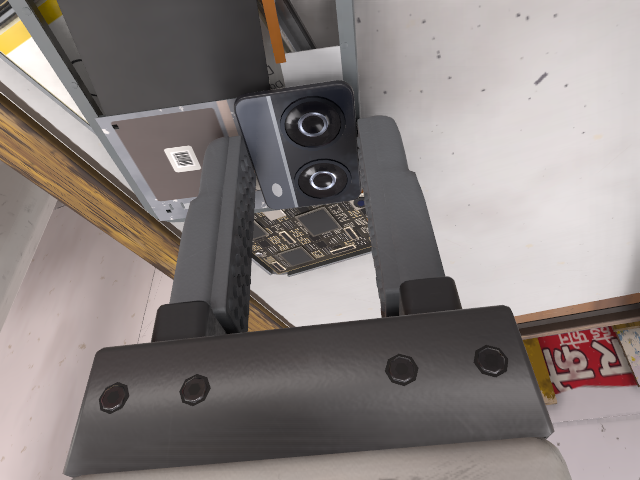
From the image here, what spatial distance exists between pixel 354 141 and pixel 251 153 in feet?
0.096

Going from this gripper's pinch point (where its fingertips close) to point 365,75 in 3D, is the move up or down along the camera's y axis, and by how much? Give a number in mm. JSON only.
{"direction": "up", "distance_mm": 21}

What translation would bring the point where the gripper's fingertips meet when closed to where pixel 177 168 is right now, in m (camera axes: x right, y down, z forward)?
(-0.038, 0.004, 0.007)

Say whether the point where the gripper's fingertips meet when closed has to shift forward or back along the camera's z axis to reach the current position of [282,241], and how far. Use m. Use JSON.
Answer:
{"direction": "forward", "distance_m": 0.057}

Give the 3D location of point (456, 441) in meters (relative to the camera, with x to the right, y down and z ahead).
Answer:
(0.018, 0.027, 0.059)

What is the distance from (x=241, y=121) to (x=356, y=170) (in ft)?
0.120

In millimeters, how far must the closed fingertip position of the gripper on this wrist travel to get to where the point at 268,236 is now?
61

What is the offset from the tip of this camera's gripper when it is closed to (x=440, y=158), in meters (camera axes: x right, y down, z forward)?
(0.046, -0.002, 0.025)

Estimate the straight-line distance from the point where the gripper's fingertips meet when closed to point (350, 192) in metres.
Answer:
0.022

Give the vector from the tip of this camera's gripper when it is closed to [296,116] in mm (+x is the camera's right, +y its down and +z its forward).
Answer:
(-1, -6, -12)

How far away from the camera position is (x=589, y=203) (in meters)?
0.174

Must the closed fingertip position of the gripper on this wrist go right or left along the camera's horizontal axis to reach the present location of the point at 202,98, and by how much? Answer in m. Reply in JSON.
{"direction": "left", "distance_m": 0.026}

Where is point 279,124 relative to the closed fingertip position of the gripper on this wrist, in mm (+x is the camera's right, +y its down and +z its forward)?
(-6, -5, -10)

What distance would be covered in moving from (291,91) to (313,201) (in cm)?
4.0

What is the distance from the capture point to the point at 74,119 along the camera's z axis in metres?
0.138

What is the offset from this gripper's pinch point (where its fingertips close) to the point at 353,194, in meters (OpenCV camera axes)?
(0.015, 0.012, 0.013)

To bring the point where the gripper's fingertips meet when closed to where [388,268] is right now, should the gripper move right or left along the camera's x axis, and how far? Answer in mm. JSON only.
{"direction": "right", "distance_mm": 18}

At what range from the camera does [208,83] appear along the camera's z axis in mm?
113

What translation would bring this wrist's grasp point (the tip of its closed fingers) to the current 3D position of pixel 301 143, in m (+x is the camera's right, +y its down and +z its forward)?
(0.000, -0.001, -0.004)

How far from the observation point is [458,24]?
0.114 meters
